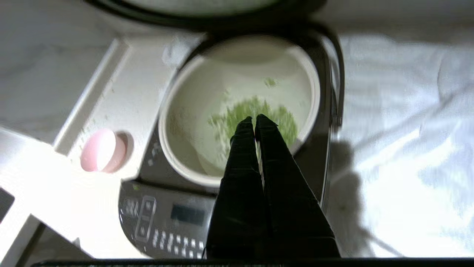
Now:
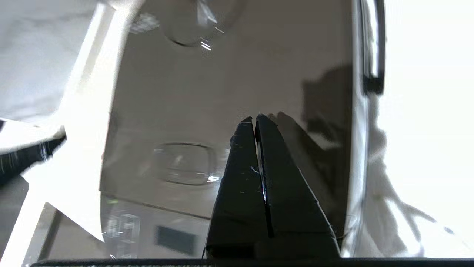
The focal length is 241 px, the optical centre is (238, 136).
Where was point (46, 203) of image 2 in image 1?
[30, 216]
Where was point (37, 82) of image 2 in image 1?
[49, 100]
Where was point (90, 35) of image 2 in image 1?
[102, 65]
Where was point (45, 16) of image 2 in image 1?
[68, 46]
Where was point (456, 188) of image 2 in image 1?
[395, 198]
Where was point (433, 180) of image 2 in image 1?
[379, 193]
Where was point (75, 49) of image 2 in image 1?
[87, 75]
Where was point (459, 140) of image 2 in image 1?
[396, 163]
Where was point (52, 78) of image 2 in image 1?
[62, 98]
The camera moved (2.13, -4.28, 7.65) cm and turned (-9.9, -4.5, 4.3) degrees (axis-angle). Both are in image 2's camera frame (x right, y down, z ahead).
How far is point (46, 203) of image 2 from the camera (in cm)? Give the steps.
Match in image 1: (30, 216)
Lens distortion: small
Corrected for the turn = (30, 216) rotated by (9.9, 4.5, -4.3) degrees = (73, 182)
Parallax in x = 73 − 46 = 27 px
Pixels from centre = 73 − 238 = -165 px
Depth = (focal length × move right − pixels from centre × move ahead) ÷ parallax = (241 × 2.13 − (-165) × 7.65) ÷ 27 = (513.33 − (-1262.25)) ÷ 27 = 1775.58 ÷ 27 = 65.8 cm
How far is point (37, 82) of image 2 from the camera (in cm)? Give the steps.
Match in image 1: (49, 100)
Lens distortion: small
Corrected for the turn = (49, 100) rotated by (9.9, 4.5, -4.3) degrees = (68, 73)
Parallax in x = 68 − 37 = 31 px
Pixels from centre = 68 − 238 = -170 px
Depth = (focal length × move right − pixels from centre × move ahead) ÷ parallax = (241 × 2.13 − (-170) × 7.65) ÷ 31 = (513.33 − (-1300.5)) ÷ 31 = 1813.83 ÷ 31 = 58.5 cm
